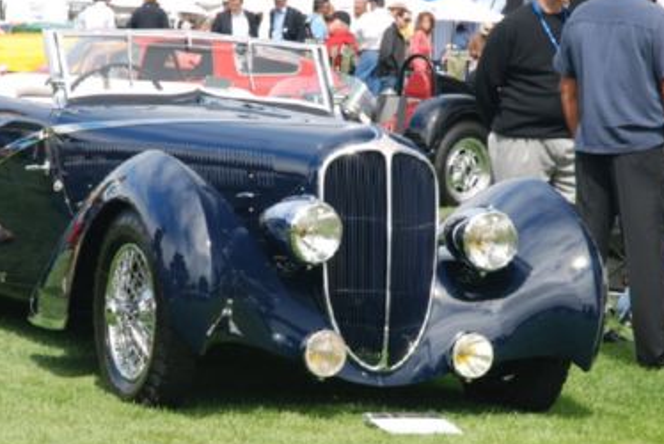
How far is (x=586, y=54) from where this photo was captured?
26.7 feet

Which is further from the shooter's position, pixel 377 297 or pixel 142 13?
pixel 142 13

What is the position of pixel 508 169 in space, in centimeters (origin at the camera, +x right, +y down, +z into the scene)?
(94, -28, 915)

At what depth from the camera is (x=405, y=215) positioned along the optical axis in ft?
22.0

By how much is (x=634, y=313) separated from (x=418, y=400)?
1.51 metres

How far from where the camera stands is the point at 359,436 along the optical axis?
6255mm

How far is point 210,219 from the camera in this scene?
6.38 metres

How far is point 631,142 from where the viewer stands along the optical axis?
8.09 meters

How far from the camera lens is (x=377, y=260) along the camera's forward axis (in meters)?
6.66

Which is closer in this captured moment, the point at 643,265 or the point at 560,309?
the point at 560,309

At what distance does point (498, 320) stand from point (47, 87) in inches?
121

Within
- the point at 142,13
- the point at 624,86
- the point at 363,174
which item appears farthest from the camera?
the point at 142,13

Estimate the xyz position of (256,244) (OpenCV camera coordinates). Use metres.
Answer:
(-0.29, 0.08, 6.48)

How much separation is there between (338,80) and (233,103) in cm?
683

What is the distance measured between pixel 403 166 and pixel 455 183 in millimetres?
9003

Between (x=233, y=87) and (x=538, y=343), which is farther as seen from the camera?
(x=233, y=87)

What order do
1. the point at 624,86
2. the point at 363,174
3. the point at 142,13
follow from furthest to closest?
the point at 142,13 > the point at 624,86 > the point at 363,174

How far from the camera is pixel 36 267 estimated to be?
8.04 meters

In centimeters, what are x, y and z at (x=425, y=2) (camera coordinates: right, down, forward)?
(201, -473, 3709)

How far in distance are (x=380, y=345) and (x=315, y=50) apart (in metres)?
2.58

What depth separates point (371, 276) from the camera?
21.8ft

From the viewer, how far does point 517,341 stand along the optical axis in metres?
6.72

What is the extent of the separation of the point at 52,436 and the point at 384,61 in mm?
13029
